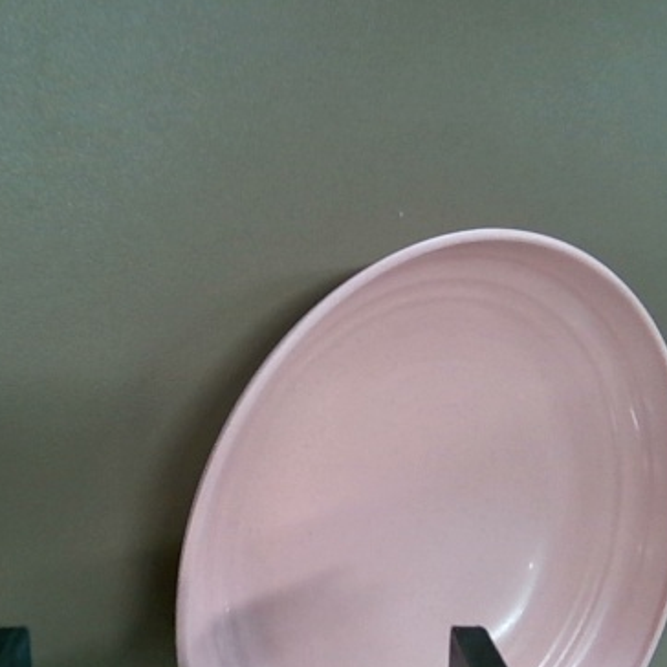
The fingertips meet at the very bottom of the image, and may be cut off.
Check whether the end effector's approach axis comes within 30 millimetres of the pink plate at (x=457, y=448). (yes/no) No.
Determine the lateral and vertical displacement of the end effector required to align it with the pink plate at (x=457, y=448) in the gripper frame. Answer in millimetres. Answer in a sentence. The sideways and vertical offset from the gripper's axis to the pink plate at (x=457, y=448) is 67 millimetres to the right and 31 millimetres up.
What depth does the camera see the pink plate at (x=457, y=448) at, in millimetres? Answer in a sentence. The camera is 237 millimetres from the pink plate at (x=457, y=448).
